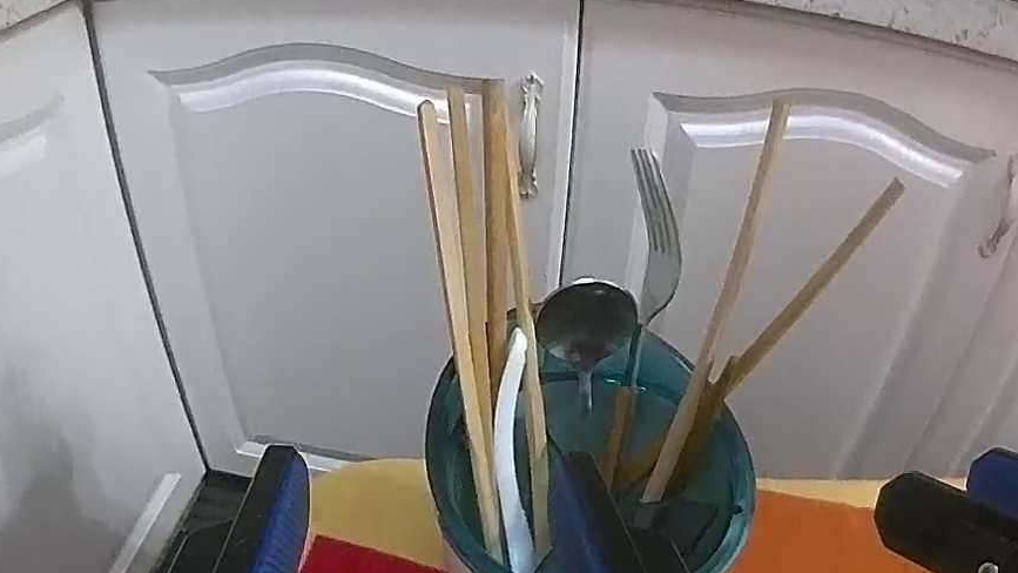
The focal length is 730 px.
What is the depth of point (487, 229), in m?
0.263
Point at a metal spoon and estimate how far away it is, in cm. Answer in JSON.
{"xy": [587, 318], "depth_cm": 27.3}
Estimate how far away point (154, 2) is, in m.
0.580
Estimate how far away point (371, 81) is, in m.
0.591
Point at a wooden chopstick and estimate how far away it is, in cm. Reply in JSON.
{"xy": [750, 223], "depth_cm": 23.2}
